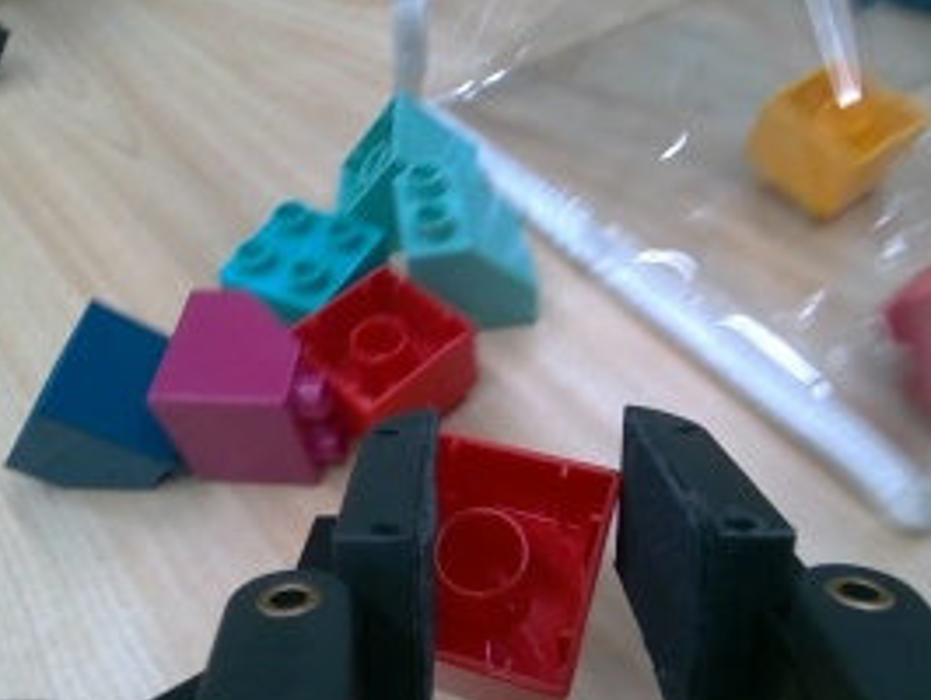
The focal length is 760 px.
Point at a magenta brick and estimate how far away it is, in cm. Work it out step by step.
Location: (239, 393)
Edge pixels: (182, 317), (296, 481)
Span in pixels = sqrt((296 - 182)**2 + (481 - 317)**2) = 200 px
Actual span ~ 4.3 cm
Depth = focal length * actual span / span in pixels = 760 * 4.3 / 200 = 16.3 cm
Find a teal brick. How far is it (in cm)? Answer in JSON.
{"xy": [313, 250], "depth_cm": 19.3}
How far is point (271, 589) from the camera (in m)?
0.069
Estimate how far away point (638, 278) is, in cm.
20.1
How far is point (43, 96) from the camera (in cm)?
28.4
